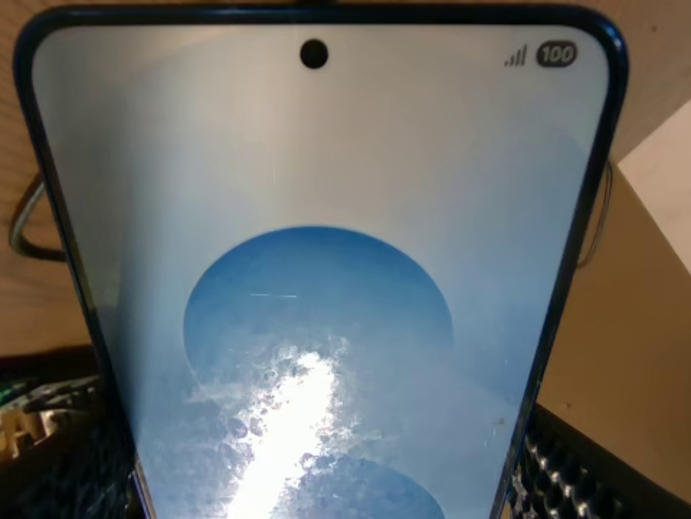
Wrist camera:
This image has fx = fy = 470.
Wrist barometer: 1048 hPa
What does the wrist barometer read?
The wrist barometer reads 1048 hPa.
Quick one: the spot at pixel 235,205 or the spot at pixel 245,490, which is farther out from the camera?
the spot at pixel 245,490
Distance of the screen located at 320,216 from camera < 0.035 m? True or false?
false
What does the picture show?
A smartphone with a pale blue wallpaper and a bright glare on its screen, propped up over a wooden surface.
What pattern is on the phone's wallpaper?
Rounded blue shapes on a pale gradient.
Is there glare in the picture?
Yes, a bright reflection.
